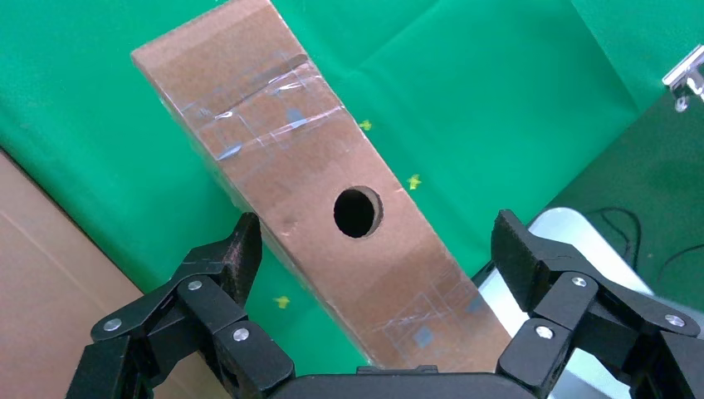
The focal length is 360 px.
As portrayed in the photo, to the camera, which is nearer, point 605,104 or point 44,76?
point 44,76

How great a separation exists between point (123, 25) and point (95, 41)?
2.7 cm

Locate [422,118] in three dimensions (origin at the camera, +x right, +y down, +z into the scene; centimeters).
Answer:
(7.1, -8.8, 37.1)

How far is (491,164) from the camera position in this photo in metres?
0.39

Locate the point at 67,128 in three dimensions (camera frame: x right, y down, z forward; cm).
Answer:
(-24.6, -6.5, 30.8)

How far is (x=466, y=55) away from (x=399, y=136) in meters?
0.12

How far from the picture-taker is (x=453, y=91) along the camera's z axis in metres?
0.38

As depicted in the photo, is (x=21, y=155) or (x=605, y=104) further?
(x=605, y=104)

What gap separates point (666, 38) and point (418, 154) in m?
0.36

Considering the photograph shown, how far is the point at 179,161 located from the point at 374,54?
214mm

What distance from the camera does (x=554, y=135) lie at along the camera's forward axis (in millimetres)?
410

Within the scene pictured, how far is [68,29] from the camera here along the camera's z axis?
303 millimetres

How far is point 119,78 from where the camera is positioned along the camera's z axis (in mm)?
315

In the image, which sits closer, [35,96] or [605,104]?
[35,96]

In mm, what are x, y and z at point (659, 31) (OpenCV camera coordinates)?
(377, -212, 441)

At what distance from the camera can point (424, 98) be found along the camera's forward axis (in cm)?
37.0

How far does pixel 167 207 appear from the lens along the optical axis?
0.33 m

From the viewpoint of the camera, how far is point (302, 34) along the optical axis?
346 mm

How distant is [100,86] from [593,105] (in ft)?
1.69

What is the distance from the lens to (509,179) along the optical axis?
39.8 centimetres

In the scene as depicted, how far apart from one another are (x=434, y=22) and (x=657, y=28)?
30.0cm
